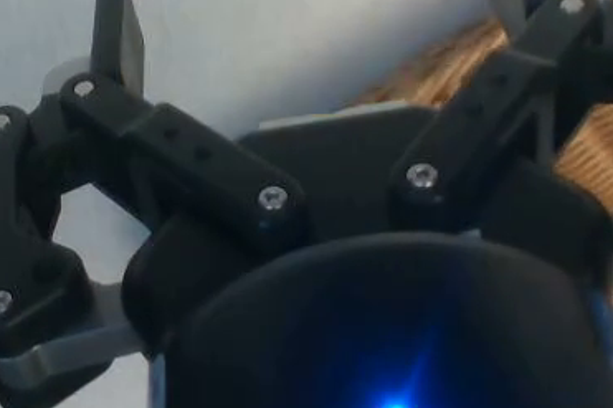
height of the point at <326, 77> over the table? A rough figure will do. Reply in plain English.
Relative to the table, the height of the point at <326, 77> is 0 cm.
